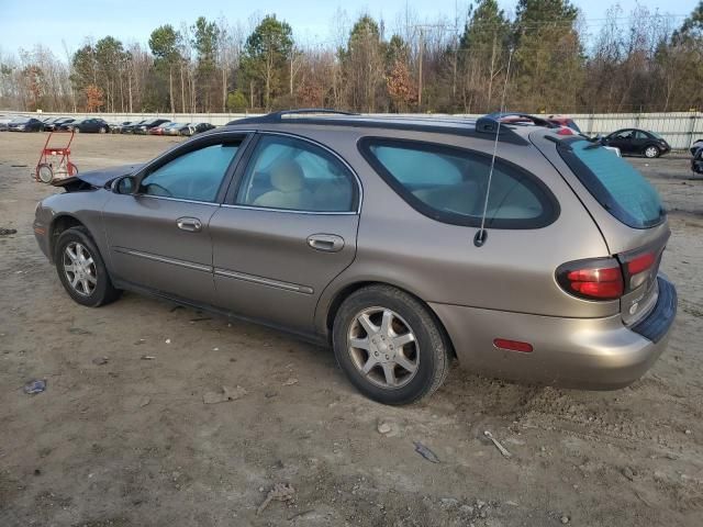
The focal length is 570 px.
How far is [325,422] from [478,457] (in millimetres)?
859

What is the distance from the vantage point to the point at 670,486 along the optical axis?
2680mm

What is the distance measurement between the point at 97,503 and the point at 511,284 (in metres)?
2.18

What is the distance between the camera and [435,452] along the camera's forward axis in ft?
9.64

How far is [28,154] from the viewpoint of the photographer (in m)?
25.4

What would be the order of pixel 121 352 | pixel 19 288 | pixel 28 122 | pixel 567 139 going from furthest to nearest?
pixel 28 122
pixel 19 288
pixel 121 352
pixel 567 139

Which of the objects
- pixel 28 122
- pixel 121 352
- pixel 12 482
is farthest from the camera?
pixel 28 122

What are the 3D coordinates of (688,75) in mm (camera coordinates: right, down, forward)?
(26786, -14988, 45219)

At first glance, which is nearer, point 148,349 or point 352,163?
point 352,163

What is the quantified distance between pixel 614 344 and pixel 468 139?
51.0 inches

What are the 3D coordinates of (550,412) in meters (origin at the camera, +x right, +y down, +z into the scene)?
(1.17, 0.87, 3.34)

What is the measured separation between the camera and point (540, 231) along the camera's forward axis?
277cm

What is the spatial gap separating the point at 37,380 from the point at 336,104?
6541cm

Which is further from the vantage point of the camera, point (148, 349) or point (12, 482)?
point (148, 349)

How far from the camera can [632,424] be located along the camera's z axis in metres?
3.21

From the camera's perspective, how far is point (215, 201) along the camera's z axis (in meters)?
3.91

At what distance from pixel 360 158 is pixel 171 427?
1.87 metres

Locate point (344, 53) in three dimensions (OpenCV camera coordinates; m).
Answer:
(-0.88, -25.82, 69.75)

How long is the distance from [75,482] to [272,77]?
74526 mm

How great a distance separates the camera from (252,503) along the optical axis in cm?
257

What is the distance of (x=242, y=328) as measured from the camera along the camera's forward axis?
455 cm

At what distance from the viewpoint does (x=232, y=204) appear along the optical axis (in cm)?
382

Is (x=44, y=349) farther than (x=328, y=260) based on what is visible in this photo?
Yes
